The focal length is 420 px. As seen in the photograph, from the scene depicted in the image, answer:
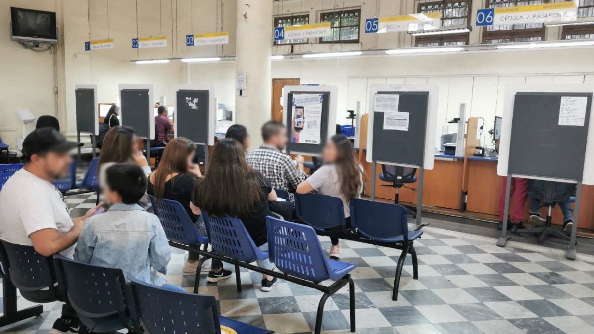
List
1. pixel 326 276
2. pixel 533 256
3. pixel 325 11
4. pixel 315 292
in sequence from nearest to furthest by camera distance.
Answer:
pixel 326 276, pixel 315 292, pixel 533 256, pixel 325 11

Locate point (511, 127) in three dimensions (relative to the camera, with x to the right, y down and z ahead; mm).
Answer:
(2418, -446, 4727)

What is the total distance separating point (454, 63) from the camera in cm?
973

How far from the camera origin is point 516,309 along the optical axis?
3195 millimetres

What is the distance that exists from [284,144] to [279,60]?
11.9 m

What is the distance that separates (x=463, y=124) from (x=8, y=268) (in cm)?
587

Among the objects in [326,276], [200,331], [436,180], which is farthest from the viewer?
[436,180]

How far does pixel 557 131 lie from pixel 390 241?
8.25 feet

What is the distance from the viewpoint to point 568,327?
9.61ft

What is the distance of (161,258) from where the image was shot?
6.15ft

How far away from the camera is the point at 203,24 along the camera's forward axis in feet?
39.3

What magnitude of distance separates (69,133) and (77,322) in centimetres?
212

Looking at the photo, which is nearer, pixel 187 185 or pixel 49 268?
pixel 187 185

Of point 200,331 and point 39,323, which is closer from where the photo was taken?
point 200,331

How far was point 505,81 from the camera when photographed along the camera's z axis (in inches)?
363

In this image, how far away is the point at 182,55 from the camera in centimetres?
1405

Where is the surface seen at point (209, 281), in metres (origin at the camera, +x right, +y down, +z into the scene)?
(-0.73, 0.95, 3.49)

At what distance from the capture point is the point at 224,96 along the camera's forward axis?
42.2 feet

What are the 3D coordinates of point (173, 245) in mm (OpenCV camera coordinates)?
(-970, 617, 3307)

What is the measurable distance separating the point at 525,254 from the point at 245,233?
11.2 ft

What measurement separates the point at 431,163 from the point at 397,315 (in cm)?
196

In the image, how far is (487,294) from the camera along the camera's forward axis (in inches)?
136

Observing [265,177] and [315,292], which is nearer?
[265,177]
